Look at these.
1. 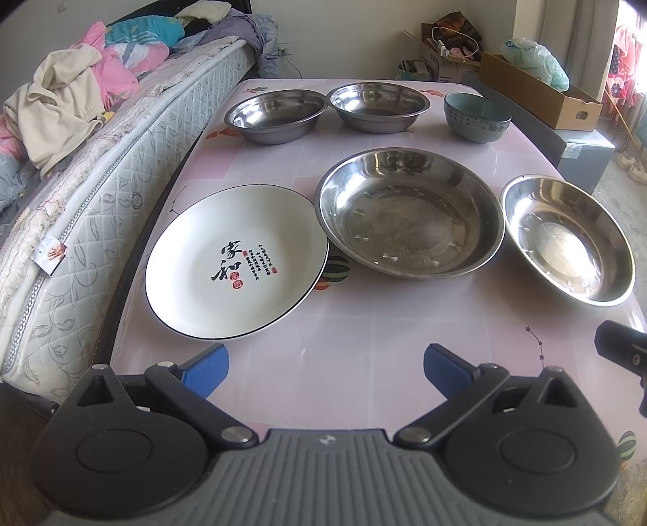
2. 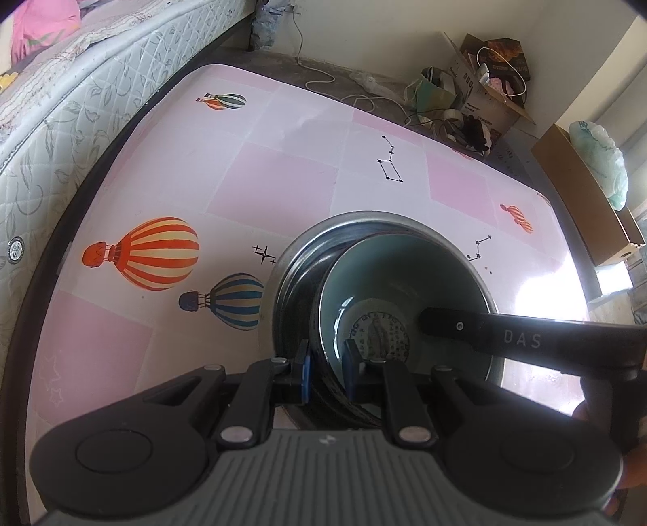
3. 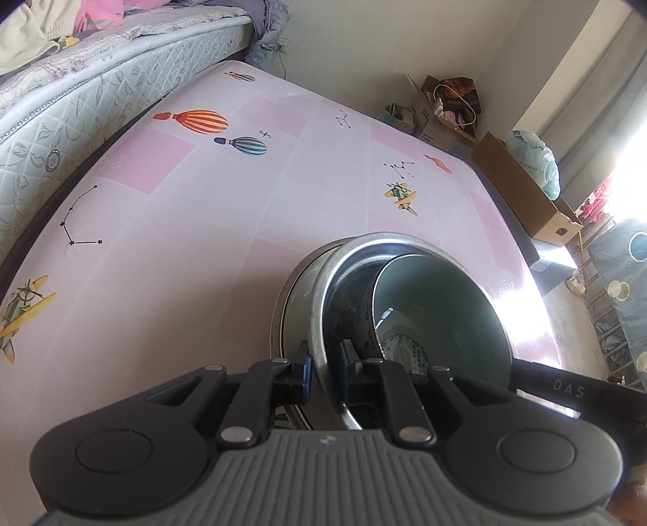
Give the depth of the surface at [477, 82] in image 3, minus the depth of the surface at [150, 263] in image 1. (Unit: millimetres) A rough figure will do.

1116 mm

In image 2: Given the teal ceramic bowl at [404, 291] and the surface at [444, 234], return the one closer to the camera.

the teal ceramic bowl at [404, 291]

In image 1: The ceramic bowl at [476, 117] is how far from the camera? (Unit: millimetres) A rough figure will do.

359 mm

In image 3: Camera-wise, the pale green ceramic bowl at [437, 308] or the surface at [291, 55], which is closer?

the pale green ceramic bowl at [437, 308]

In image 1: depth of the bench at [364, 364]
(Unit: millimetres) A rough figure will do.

234 mm

